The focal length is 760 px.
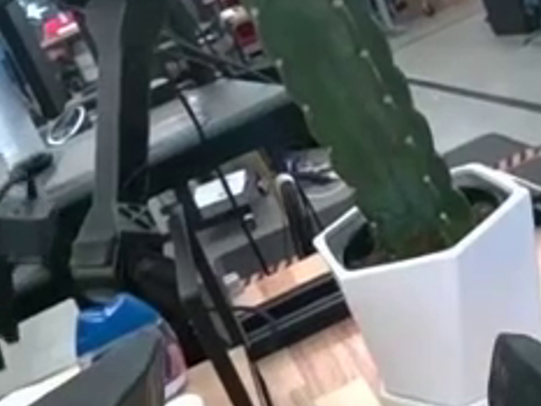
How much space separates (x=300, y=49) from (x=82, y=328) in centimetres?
28.4

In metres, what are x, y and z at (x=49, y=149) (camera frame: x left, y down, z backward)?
(0.416, -0.099, -1.405)

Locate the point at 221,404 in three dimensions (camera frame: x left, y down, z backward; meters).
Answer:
(0.037, 0.153, -0.558)

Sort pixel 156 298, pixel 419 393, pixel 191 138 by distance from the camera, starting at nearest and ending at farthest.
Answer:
pixel 419 393 → pixel 156 298 → pixel 191 138

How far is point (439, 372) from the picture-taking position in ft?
1.562

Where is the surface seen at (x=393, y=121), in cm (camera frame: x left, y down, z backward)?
(-7.3, -4.8, -45.1)

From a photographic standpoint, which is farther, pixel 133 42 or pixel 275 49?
pixel 133 42

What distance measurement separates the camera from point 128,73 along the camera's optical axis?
68.0 centimetres

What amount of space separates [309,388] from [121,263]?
0.191 metres

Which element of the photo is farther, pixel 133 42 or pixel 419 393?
pixel 133 42

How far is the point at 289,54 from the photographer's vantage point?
437mm

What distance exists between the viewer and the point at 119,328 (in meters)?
0.578

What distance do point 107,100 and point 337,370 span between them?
12.31 inches

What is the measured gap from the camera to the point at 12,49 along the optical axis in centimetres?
135.8

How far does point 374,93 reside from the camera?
0.443 metres

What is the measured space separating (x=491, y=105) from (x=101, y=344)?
156.04 inches

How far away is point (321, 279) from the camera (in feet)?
2.519

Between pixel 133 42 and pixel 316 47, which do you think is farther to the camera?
pixel 133 42

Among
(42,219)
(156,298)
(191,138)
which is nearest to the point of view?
(42,219)

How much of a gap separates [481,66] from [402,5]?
0.920 m

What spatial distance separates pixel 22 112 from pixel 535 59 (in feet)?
13.015

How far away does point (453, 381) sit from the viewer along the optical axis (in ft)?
1.556

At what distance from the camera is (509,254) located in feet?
1.505
